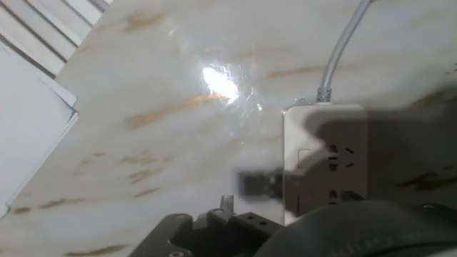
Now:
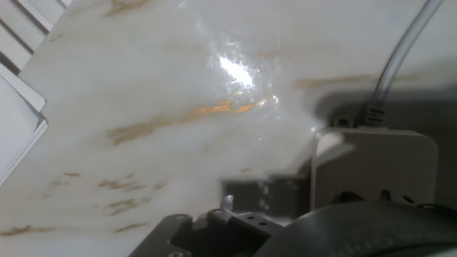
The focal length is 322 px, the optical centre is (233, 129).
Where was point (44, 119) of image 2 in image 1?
[76, 112]
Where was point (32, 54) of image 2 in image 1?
[66, 63]
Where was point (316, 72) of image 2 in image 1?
[281, 66]
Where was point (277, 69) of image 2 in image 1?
[253, 65]
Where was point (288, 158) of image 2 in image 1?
[264, 130]
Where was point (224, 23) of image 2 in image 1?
[212, 34]
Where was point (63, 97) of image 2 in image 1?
[91, 94]
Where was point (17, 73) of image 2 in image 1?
[54, 78]
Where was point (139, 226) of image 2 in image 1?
[154, 191]
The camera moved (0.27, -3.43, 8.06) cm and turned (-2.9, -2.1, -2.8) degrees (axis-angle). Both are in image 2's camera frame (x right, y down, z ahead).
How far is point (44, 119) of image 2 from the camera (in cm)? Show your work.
Match in image 1: (76, 112)
Lens distortion: small
Without the rotation = (76, 112) rotated by (2.9, 2.1, 2.8) degrees = (91, 89)
Disparity in x = 91 - 44 = 47 px
Pixels from centre = 91 - 233 = -142 px
Depth = (focal length * move right - pixels from centre * move ahead) / disparity = (322 * 0.27 - (-142) * 8.06) / 47 = (86.94 - (-1144.52)) / 47 = 1231.46 / 47 = 26.2 cm
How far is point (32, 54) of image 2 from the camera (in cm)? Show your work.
Match in image 1: (66, 63)
Lens distortion: small
Without the rotation = (66, 63) rotated by (2.9, 2.1, 2.8) degrees = (83, 39)
Disparity in x = 83 - 32 = 51 px
Pixels from centre = 83 - 233 = -150 px
Depth = (focal length * move right - pixels from centre * move ahead) / disparity = (322 * 0.27 - (-150) * 8.06) / 51 = (86.94 - (-1209)) / 51 = 1295.94 / 51 = 25.4 cm
